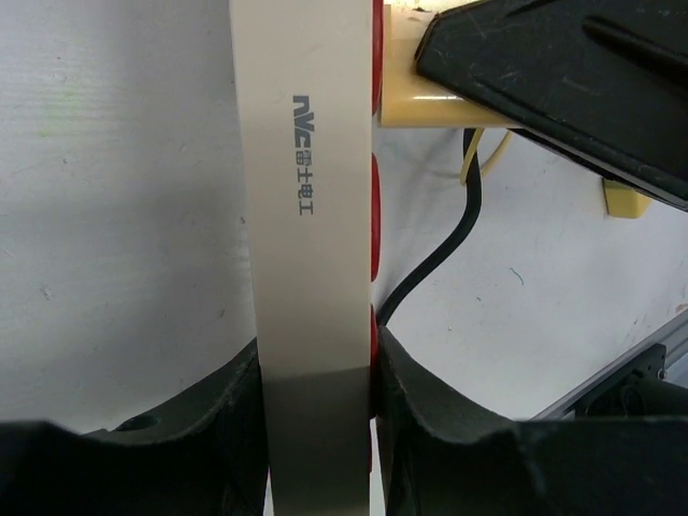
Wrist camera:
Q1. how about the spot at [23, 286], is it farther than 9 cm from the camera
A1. Yes

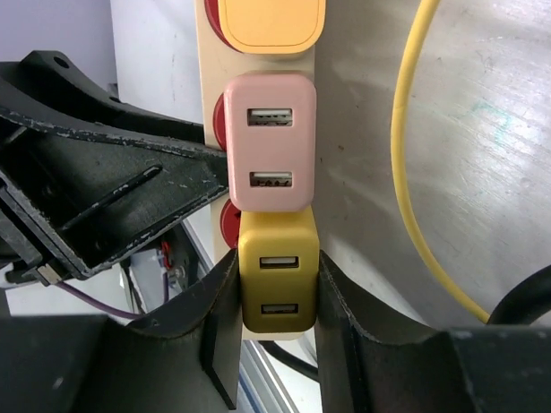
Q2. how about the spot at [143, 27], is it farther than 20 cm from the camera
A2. Yes

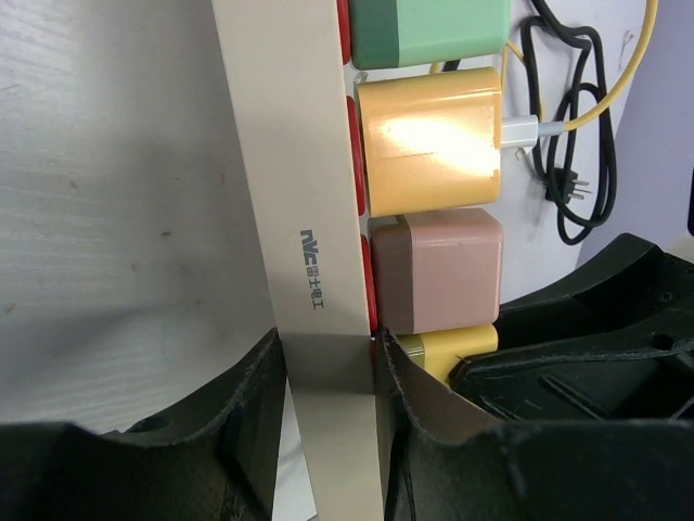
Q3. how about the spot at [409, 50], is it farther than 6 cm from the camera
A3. Yes

